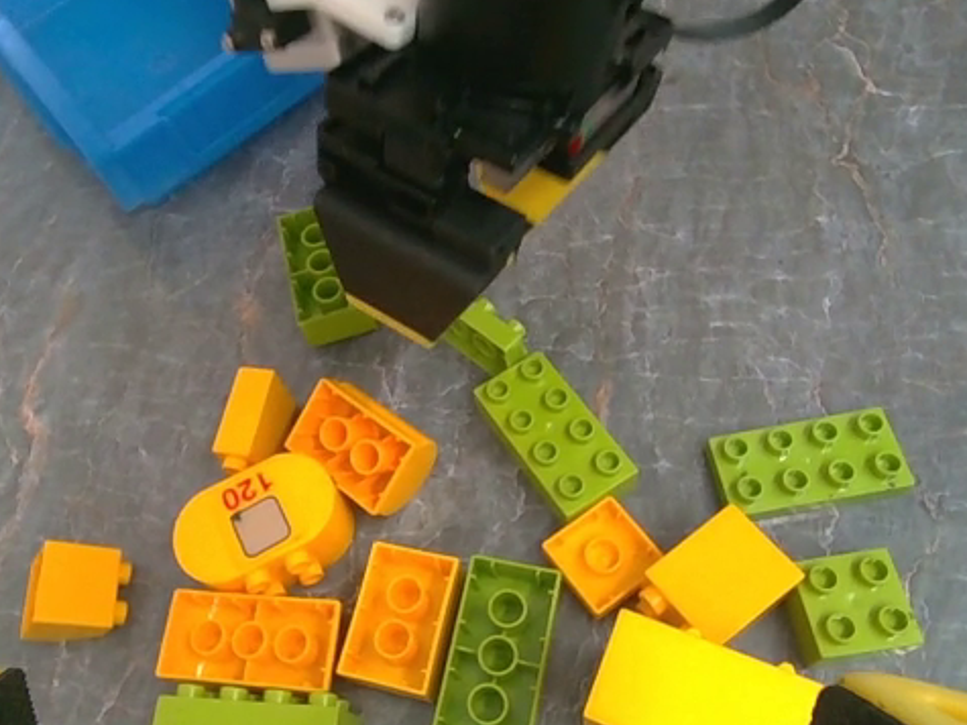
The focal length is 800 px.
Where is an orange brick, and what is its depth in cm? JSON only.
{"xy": [406, 607], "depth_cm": 28.5}
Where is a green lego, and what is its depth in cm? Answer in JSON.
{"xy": [546, 424], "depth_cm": 30.3}
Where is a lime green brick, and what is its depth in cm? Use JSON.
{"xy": [328, 318], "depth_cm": 34.3}
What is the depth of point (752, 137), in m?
0.371
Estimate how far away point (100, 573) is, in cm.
31.0
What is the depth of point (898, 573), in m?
0.274
